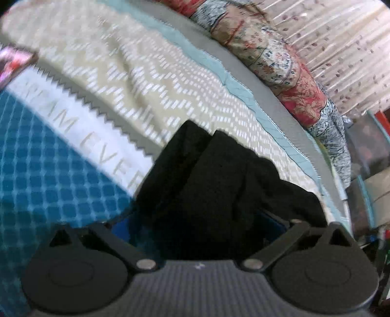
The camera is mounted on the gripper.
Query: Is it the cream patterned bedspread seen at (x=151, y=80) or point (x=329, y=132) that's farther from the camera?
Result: point (x=329, y=132)
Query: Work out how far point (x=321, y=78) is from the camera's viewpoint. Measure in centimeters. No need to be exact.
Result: ~101 cm
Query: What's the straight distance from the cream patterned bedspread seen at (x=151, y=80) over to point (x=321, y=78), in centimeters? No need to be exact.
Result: ~139 cm
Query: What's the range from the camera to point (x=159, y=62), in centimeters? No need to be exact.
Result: ~23 cm
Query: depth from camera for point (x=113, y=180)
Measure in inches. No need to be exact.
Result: ~5 in
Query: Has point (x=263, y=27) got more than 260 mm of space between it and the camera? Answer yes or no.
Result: yes
